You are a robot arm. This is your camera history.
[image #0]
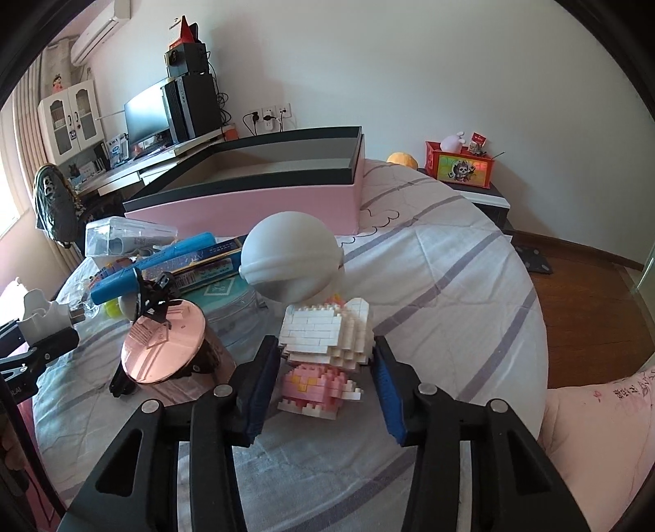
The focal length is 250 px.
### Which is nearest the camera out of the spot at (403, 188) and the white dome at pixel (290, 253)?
the white dome at pixel (290, 253)

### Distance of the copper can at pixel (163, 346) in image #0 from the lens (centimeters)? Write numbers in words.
eight centimetres

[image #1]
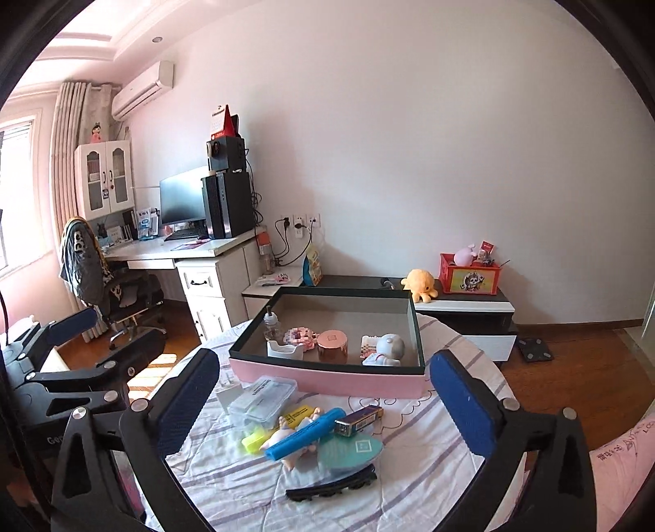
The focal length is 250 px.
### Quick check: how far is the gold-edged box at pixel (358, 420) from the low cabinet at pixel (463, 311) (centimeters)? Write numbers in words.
one hundred five centimetres

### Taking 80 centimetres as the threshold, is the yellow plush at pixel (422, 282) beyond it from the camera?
yes

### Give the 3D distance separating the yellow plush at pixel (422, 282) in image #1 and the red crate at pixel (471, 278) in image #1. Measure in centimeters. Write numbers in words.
thirty centimetres

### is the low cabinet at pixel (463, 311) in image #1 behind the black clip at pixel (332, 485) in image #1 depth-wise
yes

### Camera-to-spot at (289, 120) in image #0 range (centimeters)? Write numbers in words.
one hundred twenty centimetres

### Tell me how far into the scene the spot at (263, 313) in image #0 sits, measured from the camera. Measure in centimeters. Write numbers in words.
sixteen centimetres

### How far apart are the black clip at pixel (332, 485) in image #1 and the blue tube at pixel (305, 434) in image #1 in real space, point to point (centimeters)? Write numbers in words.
six centimetres

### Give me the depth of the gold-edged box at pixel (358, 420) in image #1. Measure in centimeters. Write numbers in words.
twenty-five centimetres

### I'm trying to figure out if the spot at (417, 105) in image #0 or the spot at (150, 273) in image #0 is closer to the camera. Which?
the spot at (150, 273) in image #0

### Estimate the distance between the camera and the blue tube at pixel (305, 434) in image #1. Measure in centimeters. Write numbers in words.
twenty-two centimetres

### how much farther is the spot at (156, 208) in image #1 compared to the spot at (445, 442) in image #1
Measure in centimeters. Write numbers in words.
one hundred fifty-seven centimetres

